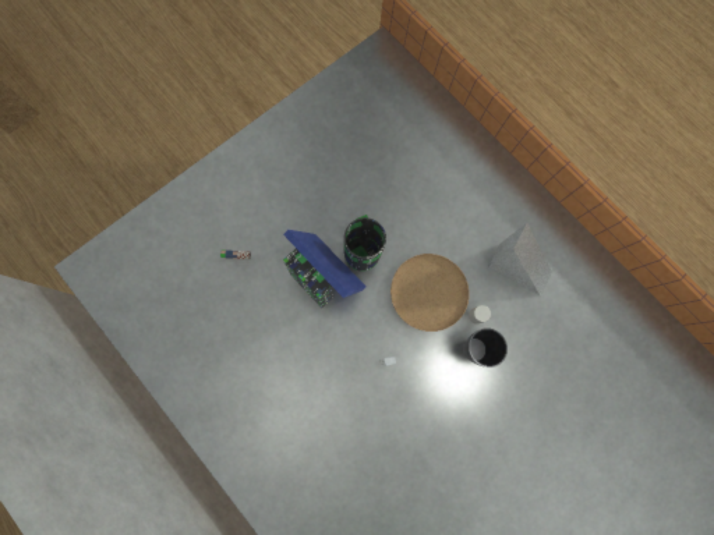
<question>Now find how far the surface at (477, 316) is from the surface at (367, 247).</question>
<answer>29.1 cm.</answer>
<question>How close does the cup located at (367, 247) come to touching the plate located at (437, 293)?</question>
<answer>4.7 cm.</answer>
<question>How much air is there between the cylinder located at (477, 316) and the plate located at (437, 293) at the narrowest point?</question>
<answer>1.3 cm.</answer>
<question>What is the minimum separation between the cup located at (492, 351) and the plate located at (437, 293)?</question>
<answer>4.1 cm.</answer>
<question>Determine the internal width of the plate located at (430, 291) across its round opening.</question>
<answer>17.5 cm.</answer>
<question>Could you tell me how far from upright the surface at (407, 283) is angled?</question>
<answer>89 deg.</answer>
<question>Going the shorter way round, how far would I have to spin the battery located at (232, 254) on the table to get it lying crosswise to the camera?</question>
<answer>2 deg.</answer>
